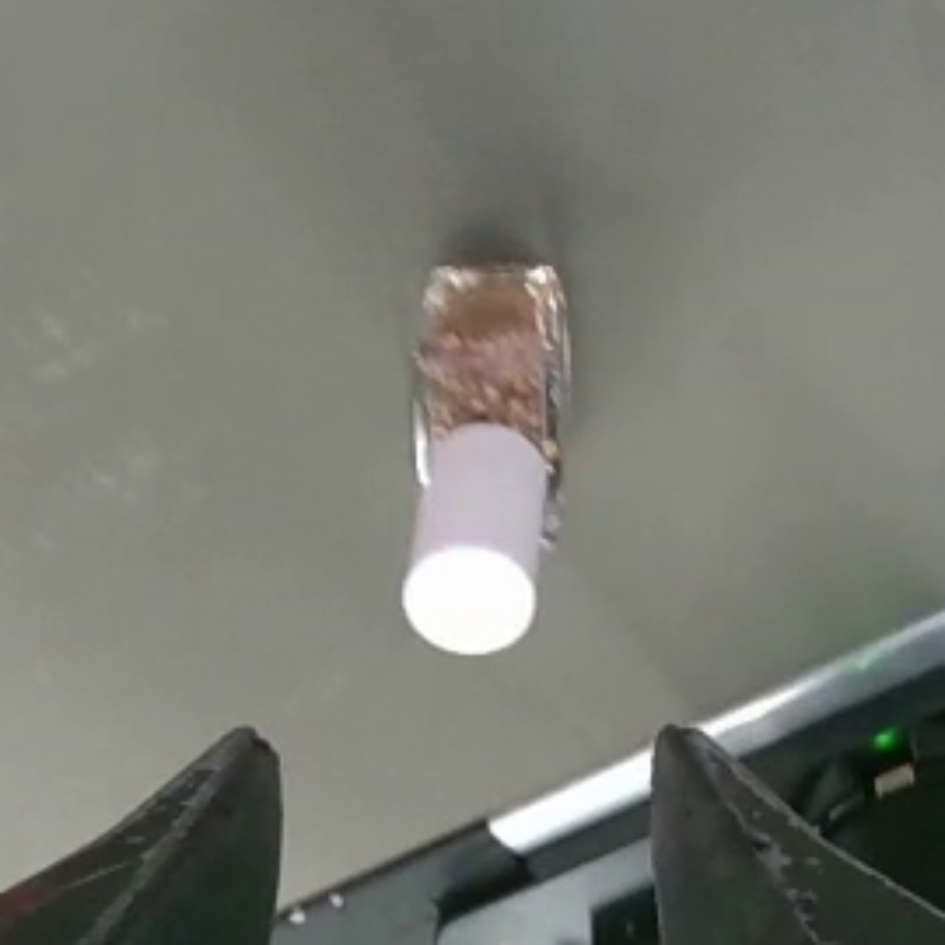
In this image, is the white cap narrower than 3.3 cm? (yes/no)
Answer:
yes
